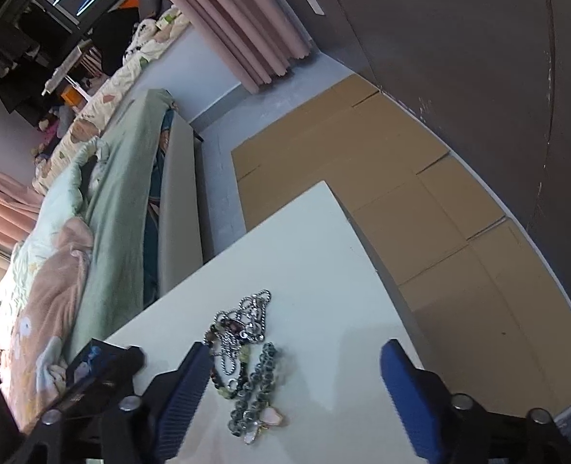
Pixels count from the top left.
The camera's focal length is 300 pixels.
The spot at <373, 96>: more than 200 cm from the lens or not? No
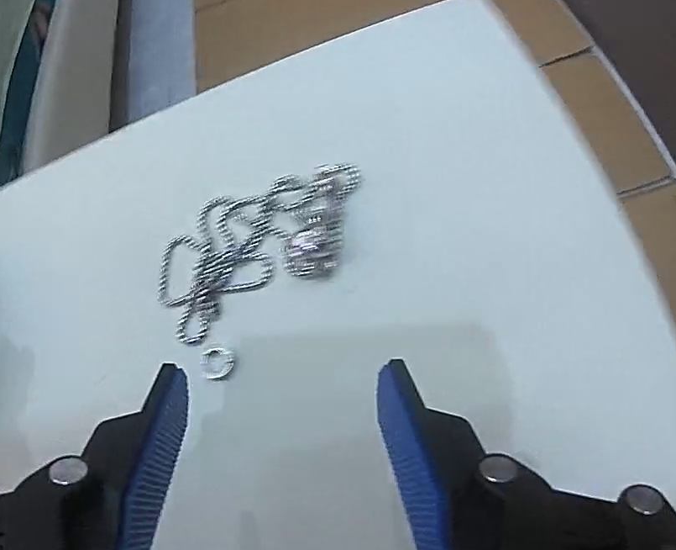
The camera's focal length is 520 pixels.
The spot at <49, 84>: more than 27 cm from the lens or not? Yes
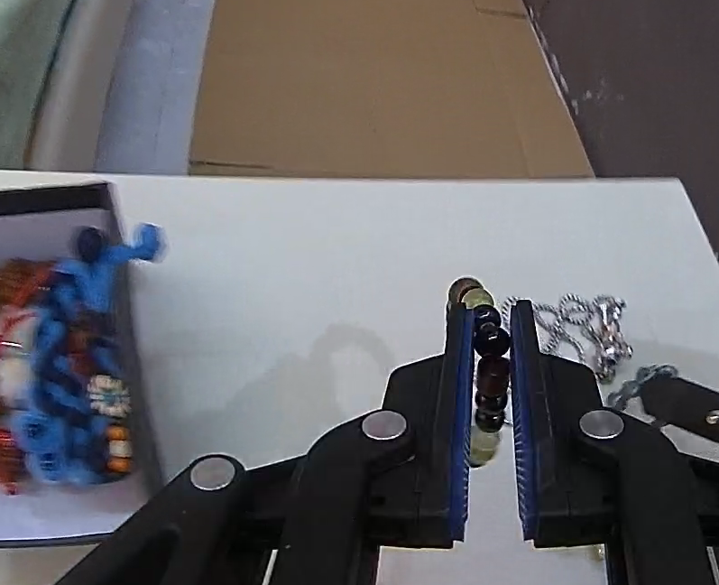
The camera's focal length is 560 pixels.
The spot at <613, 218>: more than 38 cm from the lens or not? No
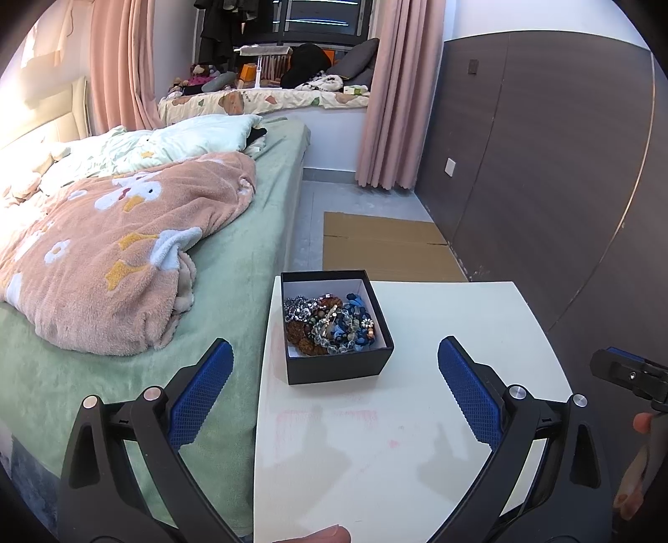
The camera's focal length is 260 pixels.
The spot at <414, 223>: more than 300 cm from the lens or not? No
